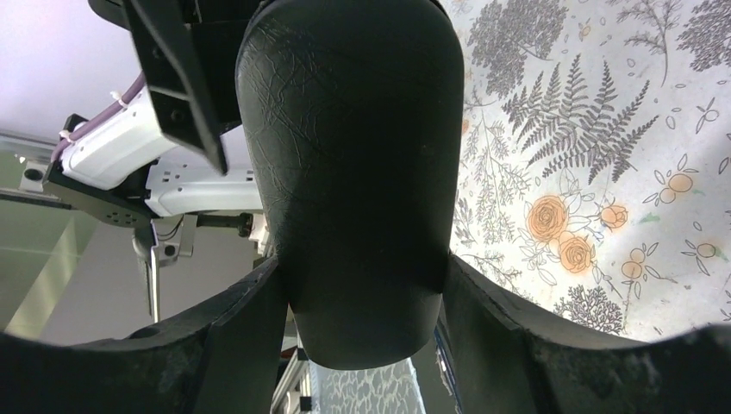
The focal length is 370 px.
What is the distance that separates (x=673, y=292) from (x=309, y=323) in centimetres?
22.2

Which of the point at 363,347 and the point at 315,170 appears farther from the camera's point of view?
the point at 363,347

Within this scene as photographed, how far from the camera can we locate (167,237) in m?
0.85

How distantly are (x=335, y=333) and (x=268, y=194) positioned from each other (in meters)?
0.06

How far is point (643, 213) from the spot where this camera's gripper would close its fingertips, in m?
0.20

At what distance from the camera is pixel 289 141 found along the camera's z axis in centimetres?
9.5

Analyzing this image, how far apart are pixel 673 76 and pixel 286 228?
27.4cm

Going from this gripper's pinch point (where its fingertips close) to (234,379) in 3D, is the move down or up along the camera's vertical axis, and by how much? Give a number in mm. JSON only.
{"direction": "down", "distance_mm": 17}

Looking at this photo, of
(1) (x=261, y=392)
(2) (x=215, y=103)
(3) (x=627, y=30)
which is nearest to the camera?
(1) (x=261, y=392)

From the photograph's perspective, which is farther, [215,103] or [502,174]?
[502,174]

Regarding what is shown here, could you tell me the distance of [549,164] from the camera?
319mm

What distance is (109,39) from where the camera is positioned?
615mm

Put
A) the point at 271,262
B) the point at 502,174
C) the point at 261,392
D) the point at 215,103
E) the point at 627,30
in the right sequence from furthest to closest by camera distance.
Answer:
1. the point at 502,174
2. the point at 627,30
3. the point at 215,103
4. the point at 271,262
5. the point at 261,392

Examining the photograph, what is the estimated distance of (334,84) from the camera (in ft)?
0.29

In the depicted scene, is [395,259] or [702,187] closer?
[395,259]

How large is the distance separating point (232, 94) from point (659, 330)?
28.4 centimetres

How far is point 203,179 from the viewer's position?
460 mm

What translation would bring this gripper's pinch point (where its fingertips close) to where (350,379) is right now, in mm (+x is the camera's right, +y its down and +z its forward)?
(-29, 252, 446)

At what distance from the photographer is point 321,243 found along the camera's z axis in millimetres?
112

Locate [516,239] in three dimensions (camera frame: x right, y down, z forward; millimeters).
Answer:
(134, 26, 338)

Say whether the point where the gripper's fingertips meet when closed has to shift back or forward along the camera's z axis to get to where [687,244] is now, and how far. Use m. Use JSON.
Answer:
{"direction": "forward", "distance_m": 0.068}

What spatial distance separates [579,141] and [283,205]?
27.6 cm

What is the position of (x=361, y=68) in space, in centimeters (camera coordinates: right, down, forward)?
(-0.2, -3.3, 8.7)

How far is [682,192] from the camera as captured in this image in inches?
8.83

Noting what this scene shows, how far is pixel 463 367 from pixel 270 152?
79mm

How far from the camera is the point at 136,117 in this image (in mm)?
333

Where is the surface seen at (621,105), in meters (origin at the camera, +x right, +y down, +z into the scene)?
(0.184, -0.077, 0.269)
